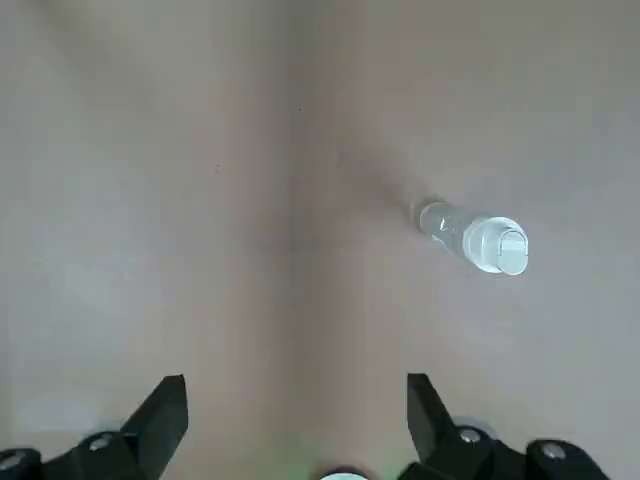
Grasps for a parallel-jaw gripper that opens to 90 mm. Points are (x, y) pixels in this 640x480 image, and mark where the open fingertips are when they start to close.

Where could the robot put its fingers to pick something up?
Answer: [[488, 283], [497, 209]]

